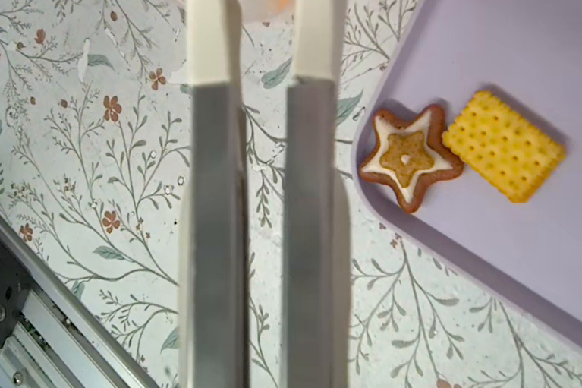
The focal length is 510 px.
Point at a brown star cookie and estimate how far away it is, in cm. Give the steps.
Pixel: (409, 163)
Edge pixels: (370, 181), (445, 121)
Apparent span = sqrt((445 - 370)^2 + (181 - 121)^2) = 96 px
Real span ≈ 4.7 cm
Depth = focal length * real span / apparent span = 510 * 4.7 / 96 = 25.0 cm
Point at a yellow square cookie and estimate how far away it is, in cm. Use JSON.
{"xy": [495, 140], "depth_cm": 24.7}
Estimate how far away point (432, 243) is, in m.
0.26
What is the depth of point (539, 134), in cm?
23.8
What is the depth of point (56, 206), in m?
0.40
